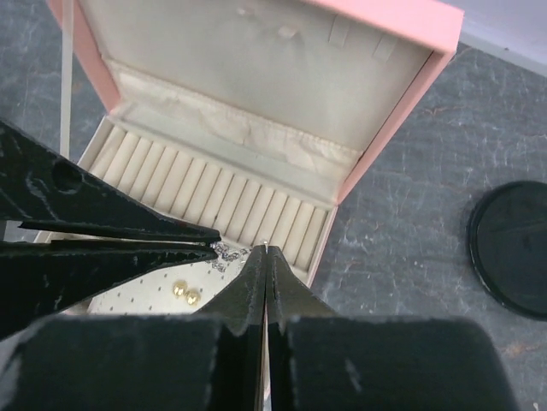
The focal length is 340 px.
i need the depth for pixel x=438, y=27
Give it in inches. Close to 5.7 inches.
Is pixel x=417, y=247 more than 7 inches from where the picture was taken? Yes.
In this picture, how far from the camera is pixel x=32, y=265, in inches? Roughly 2.9 inches from the viewpoint.
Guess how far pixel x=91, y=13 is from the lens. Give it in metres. I'd estimate 0.227 metres.
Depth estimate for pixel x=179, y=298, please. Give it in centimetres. Roughly 27.8 centimetres from the viewpoint.
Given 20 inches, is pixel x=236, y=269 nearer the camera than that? Yes.
